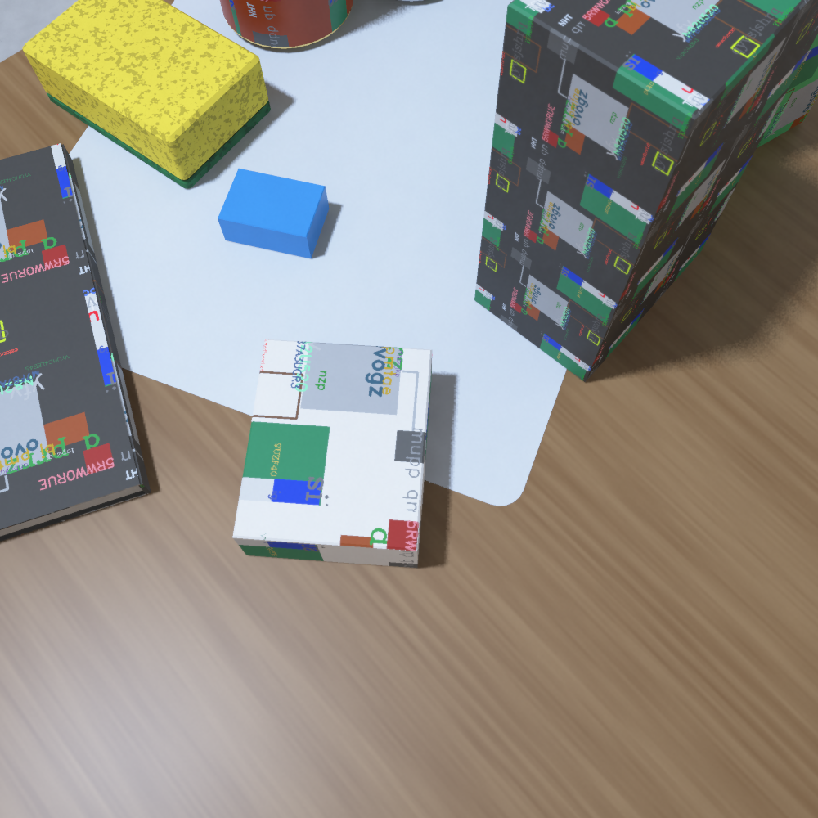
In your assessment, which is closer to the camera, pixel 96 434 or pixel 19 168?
pixel 96 434

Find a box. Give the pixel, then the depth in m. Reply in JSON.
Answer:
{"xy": [336, 454], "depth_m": 0.341}

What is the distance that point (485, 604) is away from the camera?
34.7 centimetres

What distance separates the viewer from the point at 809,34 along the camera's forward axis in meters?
0.281

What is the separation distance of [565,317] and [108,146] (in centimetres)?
25.8

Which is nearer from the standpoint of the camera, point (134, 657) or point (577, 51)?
point (577, 51)

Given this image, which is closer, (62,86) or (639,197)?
(639,197)

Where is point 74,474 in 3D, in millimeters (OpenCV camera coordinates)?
(-141, 28, 357)

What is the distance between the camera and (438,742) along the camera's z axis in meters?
0.327

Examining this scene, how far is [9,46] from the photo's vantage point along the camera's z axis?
1697 millimetres

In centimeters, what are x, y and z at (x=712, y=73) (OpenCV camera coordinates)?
(8.4, -9.3, 23.6)

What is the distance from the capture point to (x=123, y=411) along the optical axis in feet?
1.214

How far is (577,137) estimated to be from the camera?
269 mm

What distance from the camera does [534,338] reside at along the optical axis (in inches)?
15.27

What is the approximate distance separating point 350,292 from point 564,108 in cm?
16.6

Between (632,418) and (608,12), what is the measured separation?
0.183m

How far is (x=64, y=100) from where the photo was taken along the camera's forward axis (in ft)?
1.445

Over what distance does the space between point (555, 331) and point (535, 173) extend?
8.9cm
